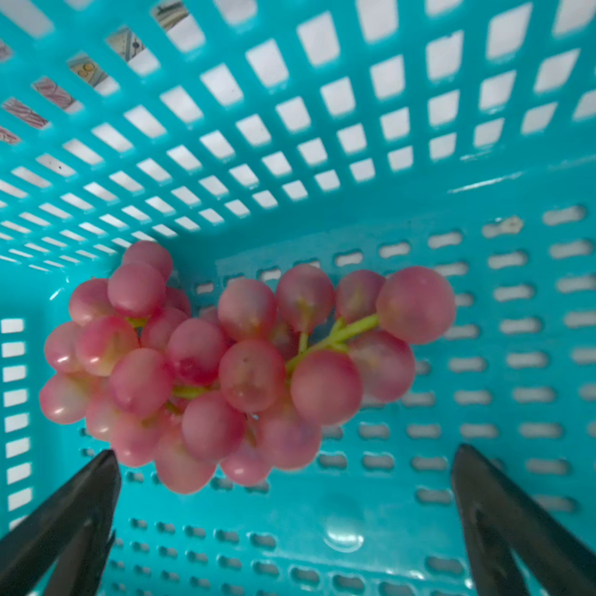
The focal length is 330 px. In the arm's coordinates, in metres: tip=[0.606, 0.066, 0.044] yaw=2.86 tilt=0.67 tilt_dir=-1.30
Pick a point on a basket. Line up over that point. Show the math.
Basket: pixel (537, 154)
Where the gripper would land: (310, 447)
Error right in the picture ≈ 0.067 m
Error up in the picture ≈ 0.084 m
Picture right, in the arm's axes = (cos(yaw), sin(yaw)) = (cos(2.86), sin(2.86)) = (-0.961, 0.278)
Picture up, in the arm's axes = (-sin(yaw), cos(yaw)) = (-0.278, -0.961)
Move = error right × picture right + error up × picture up = 0.067 × (-0.961, 0.278) + 0.084 × (-0.278, -0.961) = (-0.088, -0.062) m
Target = tip + move = (0.606, 0.066) + (-0.088, -0.062) = (0.518, 0.004) m
Length of the move = √((-0.088)² + (-0.062)²) = 0.108 m
Lined up before moving (within 0.02 m)? 0.108 ≥ 0.02, so no
